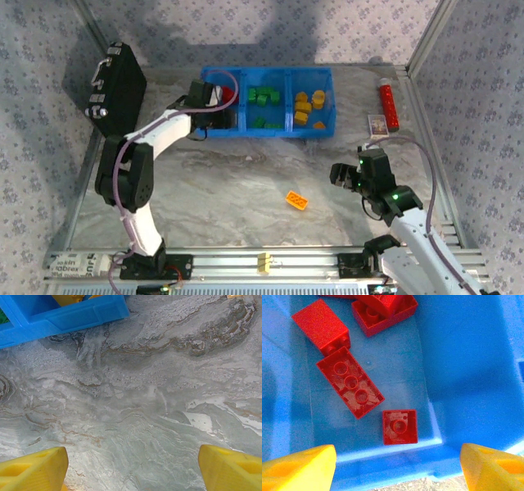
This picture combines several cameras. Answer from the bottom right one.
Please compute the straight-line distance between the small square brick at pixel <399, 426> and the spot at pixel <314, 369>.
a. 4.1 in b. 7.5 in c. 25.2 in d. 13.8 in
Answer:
a
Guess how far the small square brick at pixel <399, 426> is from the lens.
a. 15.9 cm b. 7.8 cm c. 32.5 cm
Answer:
a
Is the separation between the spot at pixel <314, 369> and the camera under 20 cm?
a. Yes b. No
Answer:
a
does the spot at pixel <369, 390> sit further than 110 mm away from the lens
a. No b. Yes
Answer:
b
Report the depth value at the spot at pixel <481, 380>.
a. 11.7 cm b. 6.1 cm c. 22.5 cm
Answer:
a
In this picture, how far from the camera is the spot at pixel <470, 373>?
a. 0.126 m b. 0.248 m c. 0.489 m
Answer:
a
